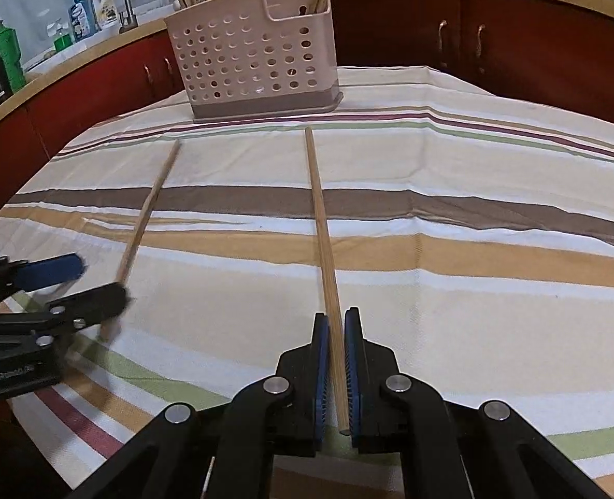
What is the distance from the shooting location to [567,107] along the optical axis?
1.288 feet

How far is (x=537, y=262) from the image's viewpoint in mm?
134

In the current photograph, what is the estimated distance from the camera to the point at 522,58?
1.330 ft

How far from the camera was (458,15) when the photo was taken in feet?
1.446

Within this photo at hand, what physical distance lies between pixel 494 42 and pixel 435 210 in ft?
1.728

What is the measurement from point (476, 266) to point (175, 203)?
0.212 m

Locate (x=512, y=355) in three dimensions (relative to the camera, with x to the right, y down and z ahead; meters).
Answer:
(0.084, 0.045, 0.106)

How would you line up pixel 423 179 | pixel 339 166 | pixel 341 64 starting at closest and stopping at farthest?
pixel 423 179
pixel 339 166
pixel 341 64

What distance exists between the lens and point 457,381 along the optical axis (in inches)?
4.18

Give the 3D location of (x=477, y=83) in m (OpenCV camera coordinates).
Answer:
(0.341, -0.340, 0.515)

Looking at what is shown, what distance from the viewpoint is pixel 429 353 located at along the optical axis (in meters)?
0.117

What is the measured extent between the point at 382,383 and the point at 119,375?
0.428ft

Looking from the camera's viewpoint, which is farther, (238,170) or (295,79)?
(295,79)

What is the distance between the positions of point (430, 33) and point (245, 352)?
686mm

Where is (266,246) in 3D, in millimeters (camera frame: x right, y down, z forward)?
(-23, -2, 180)

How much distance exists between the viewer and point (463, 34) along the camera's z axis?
464mm

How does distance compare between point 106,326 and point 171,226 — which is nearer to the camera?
point 106,326

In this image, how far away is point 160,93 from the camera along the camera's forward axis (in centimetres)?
80.0

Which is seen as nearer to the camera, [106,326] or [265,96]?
[106,326]

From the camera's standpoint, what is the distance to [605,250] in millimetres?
126

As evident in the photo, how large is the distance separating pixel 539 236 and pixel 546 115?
22.8cm

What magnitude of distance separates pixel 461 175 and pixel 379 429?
182 millimetres

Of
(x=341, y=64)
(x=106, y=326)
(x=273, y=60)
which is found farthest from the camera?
(x=341, y=64)
